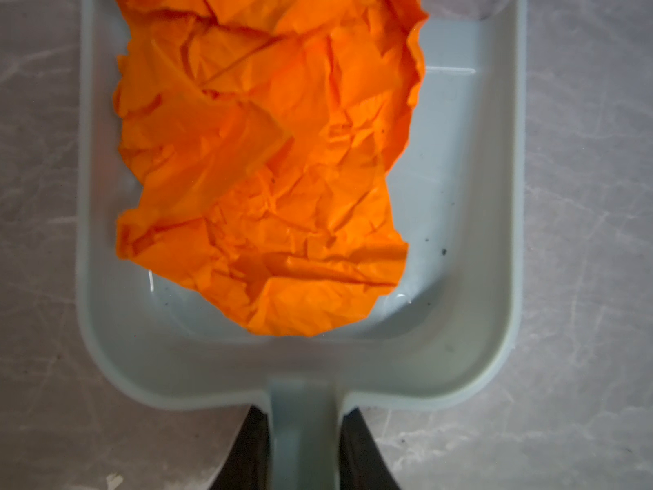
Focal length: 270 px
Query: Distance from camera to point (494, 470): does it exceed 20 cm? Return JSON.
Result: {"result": false}
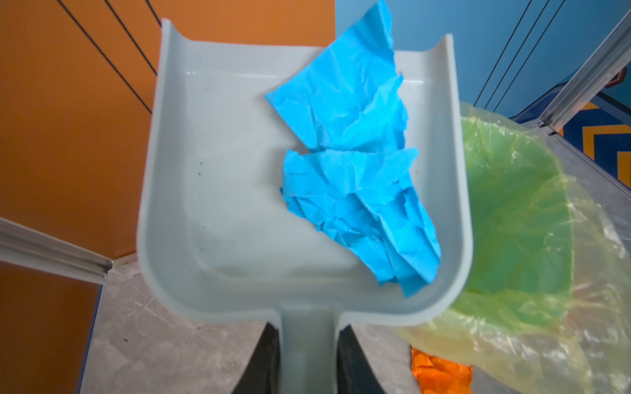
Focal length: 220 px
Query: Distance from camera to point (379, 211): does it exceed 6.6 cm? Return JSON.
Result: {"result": true}
